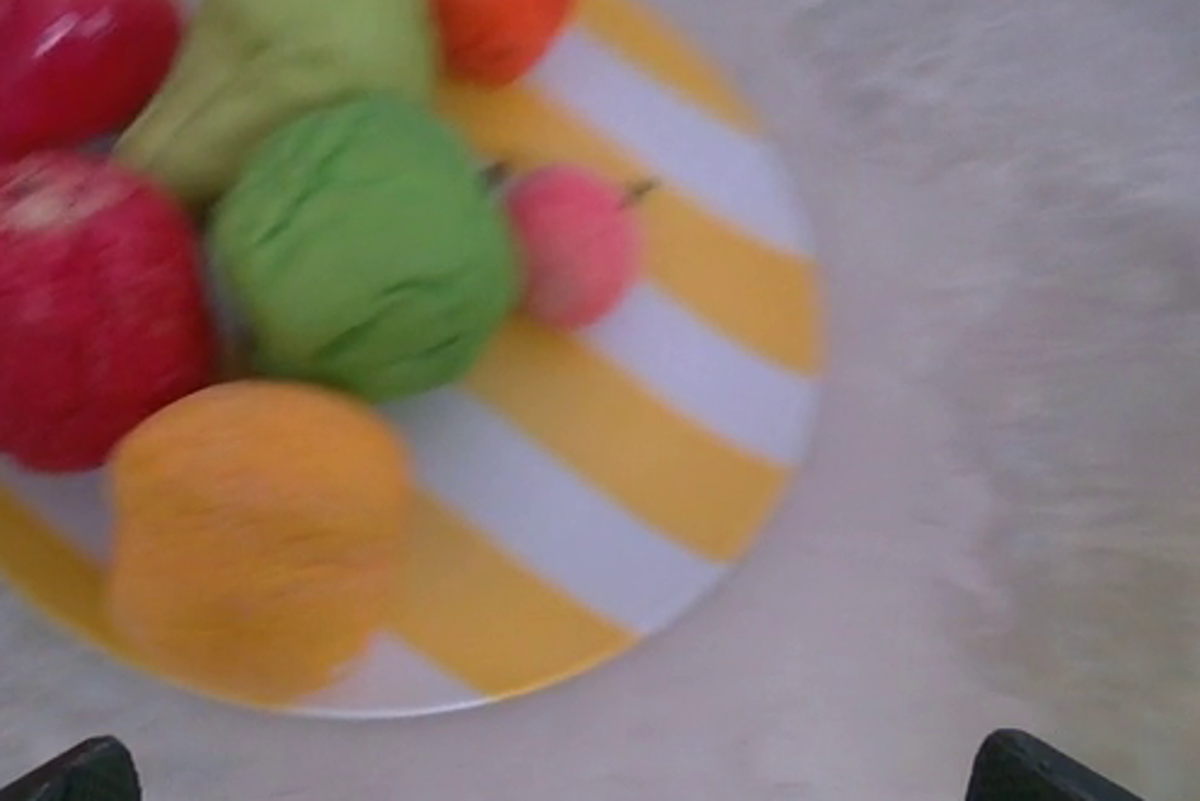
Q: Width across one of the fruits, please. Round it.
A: approx. 6 centimeters
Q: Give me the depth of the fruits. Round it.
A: approx. 19 centimeters
